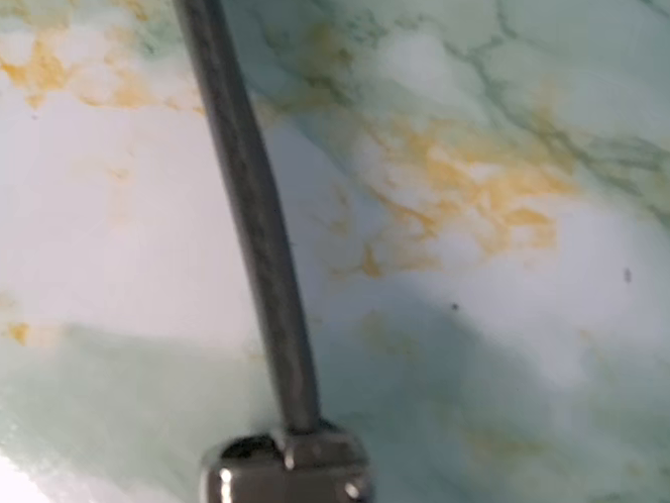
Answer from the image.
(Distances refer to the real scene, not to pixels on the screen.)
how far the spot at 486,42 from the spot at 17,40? 85 mm
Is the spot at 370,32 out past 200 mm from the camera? no
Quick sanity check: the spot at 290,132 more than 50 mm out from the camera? yes
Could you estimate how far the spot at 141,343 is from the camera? 111 mm
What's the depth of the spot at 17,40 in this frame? 124 mm
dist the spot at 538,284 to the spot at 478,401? 19 mm
